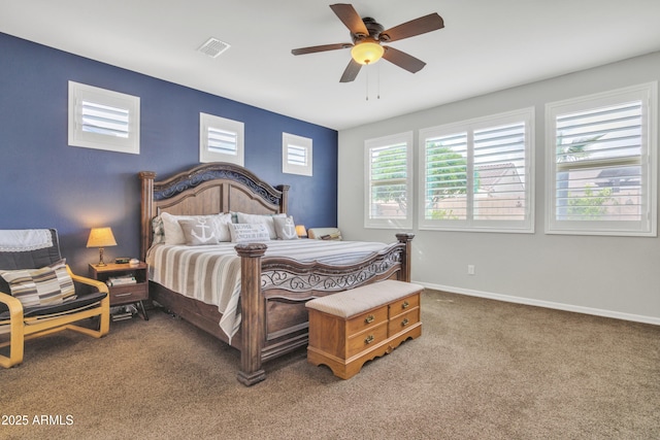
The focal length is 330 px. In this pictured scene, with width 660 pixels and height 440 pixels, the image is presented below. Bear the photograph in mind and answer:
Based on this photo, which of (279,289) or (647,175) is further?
(647,175)

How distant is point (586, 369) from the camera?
2352 mm

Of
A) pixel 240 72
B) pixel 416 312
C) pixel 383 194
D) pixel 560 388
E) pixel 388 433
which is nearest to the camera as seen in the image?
pixel 388 433

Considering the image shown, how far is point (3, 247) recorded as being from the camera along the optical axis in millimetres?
2824

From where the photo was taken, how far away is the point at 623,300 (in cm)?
348

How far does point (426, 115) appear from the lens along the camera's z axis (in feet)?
16.5

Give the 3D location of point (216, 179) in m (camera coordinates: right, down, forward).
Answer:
(-1.54, -0.54, 4.40)

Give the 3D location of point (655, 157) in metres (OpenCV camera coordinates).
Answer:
(3.30, -0.64, 3.31)

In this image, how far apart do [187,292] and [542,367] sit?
2.89m

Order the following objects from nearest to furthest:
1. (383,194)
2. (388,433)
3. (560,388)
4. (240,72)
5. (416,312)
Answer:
1. (388,433)
2. (560,388)
3. (416,312)
4. (240,72)
5. (383,194)

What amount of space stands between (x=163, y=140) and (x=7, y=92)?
139 cm

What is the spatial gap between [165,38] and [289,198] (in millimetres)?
2932

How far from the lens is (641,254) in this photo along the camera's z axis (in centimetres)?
339

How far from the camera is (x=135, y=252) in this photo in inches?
150

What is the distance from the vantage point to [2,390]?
2039mm

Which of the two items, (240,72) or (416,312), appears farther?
(240,72)

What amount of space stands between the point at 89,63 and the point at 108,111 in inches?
20.0

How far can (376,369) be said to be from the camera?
7.70 ft

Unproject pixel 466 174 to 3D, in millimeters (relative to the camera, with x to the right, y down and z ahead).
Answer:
(1933, -642, 4609)

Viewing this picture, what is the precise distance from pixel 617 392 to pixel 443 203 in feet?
10.2

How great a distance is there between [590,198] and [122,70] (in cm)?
549

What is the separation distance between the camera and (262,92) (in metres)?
4.38

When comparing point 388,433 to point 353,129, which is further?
point 353,129
